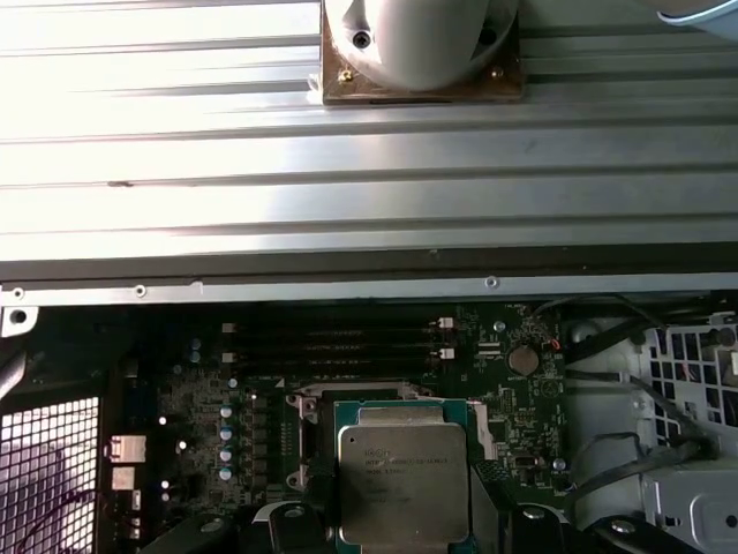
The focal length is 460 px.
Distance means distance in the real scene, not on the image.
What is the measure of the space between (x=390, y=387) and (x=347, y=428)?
0.570 feet

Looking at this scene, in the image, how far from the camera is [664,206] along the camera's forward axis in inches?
13.59

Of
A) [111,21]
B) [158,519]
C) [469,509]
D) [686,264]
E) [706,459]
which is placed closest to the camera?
[469,509]

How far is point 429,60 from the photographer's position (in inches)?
12.77

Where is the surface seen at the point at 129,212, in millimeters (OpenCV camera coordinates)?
(-190, -56, 359)

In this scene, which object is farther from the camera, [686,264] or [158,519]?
[158,519]

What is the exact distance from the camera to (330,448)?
0.306m

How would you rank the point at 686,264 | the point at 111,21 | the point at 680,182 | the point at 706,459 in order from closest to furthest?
the point at 686,264 < the point at 706,459 < the point at 680,182 < the point at 111,21

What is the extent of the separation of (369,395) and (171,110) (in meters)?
0.277

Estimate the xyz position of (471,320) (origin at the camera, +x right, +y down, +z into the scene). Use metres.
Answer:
(0.072, 0.026, 0.321)

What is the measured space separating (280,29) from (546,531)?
0.398 m

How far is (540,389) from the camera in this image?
315 mm

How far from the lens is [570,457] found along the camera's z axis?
31.2 cm

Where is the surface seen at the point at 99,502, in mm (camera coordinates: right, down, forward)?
(-168, 136, 280)

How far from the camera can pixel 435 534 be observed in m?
0.136

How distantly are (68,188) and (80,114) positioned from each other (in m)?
0.063

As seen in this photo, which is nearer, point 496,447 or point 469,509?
point 469,509

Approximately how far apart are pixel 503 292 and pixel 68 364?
216mm

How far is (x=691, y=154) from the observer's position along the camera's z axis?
350 mm

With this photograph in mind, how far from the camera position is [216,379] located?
0.321 m

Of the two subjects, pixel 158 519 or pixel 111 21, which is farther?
pixel 111 21

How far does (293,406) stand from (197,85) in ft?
0.879

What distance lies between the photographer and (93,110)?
0.372 m
